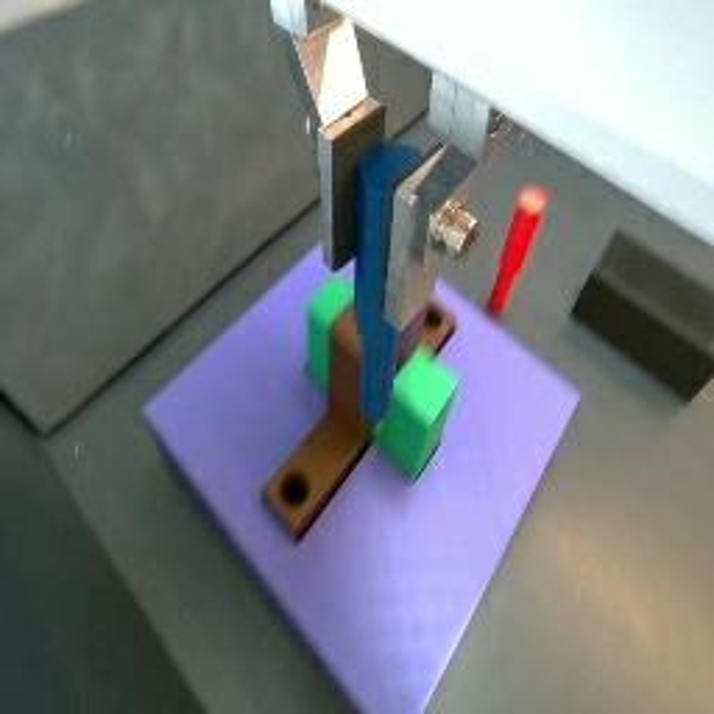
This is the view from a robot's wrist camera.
1. Range to the spot at pixel (57, 277)? I need it in millimeters.
347
2. Depth-wise, which is further back, the spot at pixel (57, 509) or the spot at pixel (648, 154)?
spot at pixel (57, 509)
3. Depth ordering question: the spot at pixel (171, 316) in front of the spot at pixel (71, 581) relative to the camera? (Y/N)
N
4. What's the depth of the spot at pixel (165, 283) in this frame? I need it in millimeters.
398
